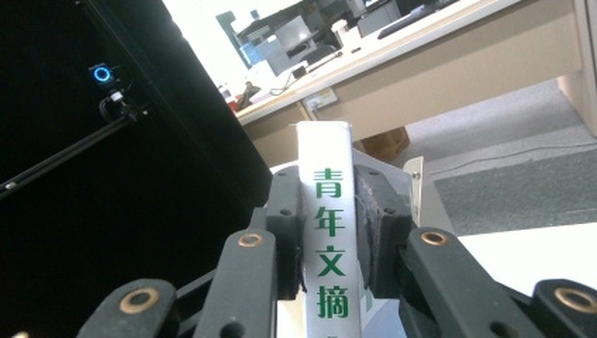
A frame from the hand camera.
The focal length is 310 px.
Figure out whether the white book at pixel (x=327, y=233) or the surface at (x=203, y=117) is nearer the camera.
The white book at pixel (x=327, y=233)
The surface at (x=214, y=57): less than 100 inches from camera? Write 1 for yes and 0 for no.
0
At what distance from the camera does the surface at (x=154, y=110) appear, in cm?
Approx. 148.6 centimeters
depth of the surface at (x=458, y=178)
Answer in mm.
Approx. 1562 millimeters
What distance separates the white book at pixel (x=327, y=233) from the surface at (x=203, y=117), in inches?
Approx. 59.6 inches
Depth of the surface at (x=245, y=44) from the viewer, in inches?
Approx. 199.8 inches
